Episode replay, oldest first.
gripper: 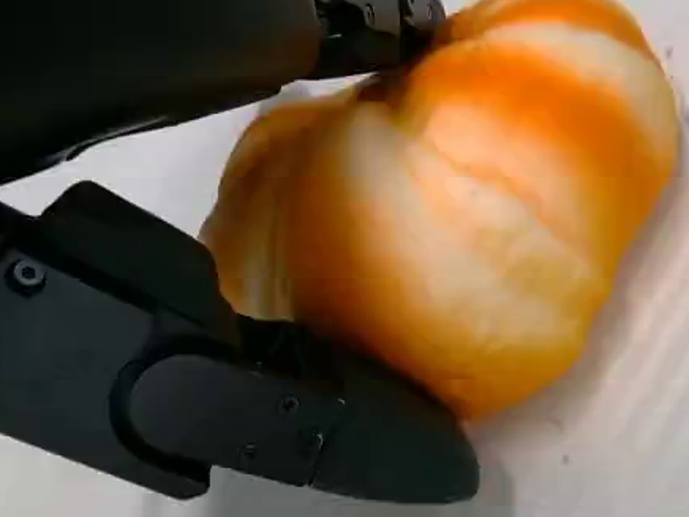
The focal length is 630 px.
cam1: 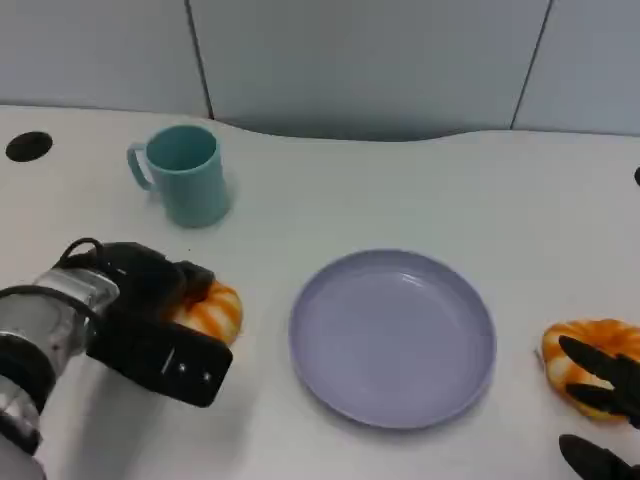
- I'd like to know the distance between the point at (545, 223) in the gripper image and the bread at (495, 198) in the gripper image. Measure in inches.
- 0.4 inches
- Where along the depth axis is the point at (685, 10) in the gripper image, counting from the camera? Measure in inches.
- 5.6 inches
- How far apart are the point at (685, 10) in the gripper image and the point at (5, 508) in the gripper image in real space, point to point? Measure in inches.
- 9.6 inches
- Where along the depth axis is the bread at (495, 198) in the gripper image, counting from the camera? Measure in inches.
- 3.9 inches
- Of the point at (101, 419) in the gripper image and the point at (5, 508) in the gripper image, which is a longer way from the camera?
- the point at (5, 508) in the gripper image
